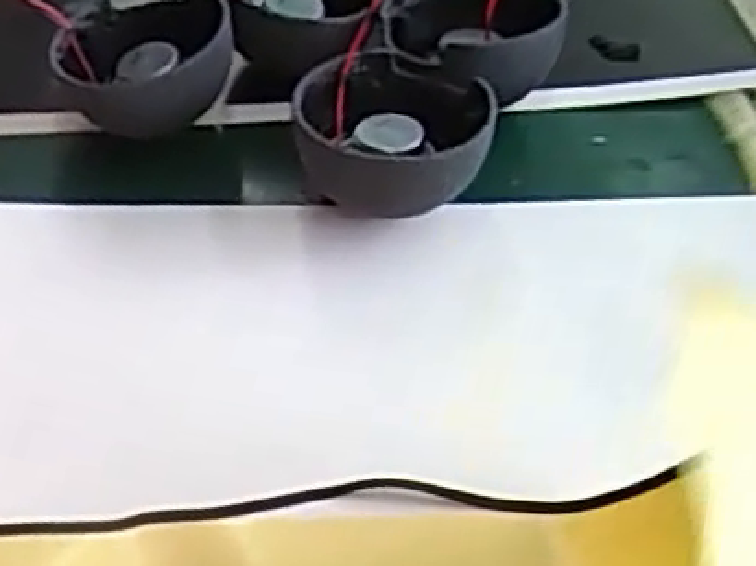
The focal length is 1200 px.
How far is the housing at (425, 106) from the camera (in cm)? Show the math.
Edges: (292, 132), (495, 132)
Physical span ≈ 6.5 cm
Span in pixels = 495 - 292 = 203 px
Depth = focal length * physical span / span in pixels = 1200 * 6.5 / 203 = 38.4 cm
